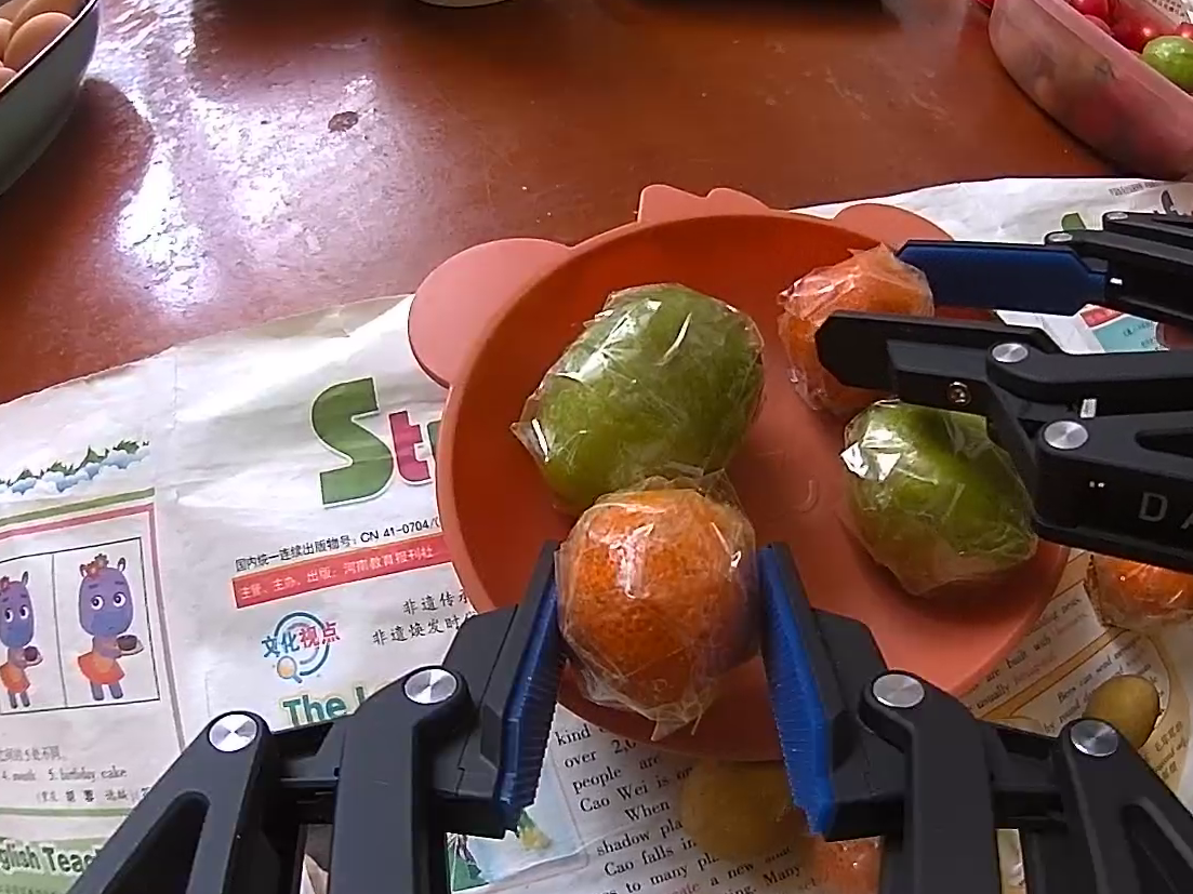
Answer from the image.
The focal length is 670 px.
**Question:** As the camera sees it, how much left or right, up or down, and forward or back does the orange fruit located at (652, 566) need to travel to get to the salmon-coloured plate located at (502, 308)?
a. 35 millimeters right, 47 millimeters down, 49 millimeters forward
b. 35 millimeters right, 47 millimeters up, 49 millimeters forward
c. 35 millimeters left, 47 millimeters up, 49 millimeters forward
d. 35 millimeters left, 47 millimeters down, 49 millimeters forward
**Answer:** c.

**Question:** For grasp planning: is the width of the orange fruit located at (652, 566) less than 20 millimeters?
a. No
b. Yes
**Answer:** a.

